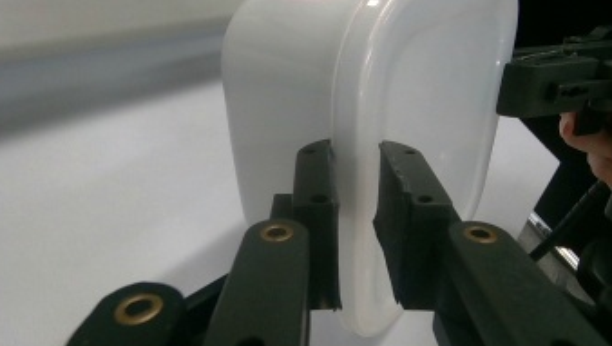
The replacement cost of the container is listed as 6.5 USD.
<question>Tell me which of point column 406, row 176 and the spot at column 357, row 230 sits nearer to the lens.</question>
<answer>point column 406, row 176</answer>
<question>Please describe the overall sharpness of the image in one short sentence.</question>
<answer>The image is somewhat soft and grainy, although the main shapes remain clear.</answer>
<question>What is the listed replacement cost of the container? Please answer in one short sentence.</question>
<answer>The listed replacement cost is 6.5 USD.</answer>
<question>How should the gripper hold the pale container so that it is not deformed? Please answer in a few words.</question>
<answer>Grip the rim gently but firmly.</answer>
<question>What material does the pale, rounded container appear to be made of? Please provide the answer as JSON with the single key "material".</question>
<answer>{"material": "plastic"}</answer>
